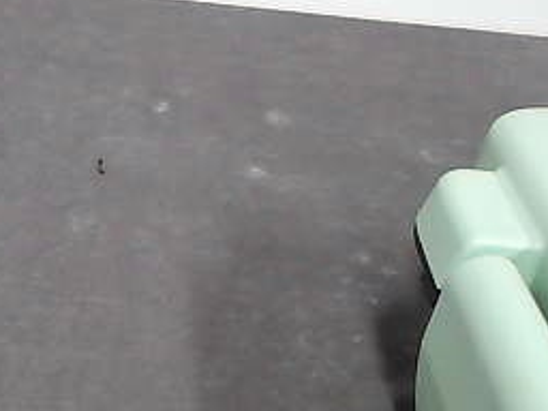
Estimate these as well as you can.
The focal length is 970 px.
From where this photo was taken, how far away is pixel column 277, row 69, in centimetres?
About 60.7cm

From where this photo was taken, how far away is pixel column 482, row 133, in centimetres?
About 56.2cm

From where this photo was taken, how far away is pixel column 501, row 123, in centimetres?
About 34.4cm

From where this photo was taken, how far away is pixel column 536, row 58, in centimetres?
About 69.5cm

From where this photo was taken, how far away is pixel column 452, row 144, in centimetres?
About 54.3cm

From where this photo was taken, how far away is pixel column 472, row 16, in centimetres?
About 73.3cm

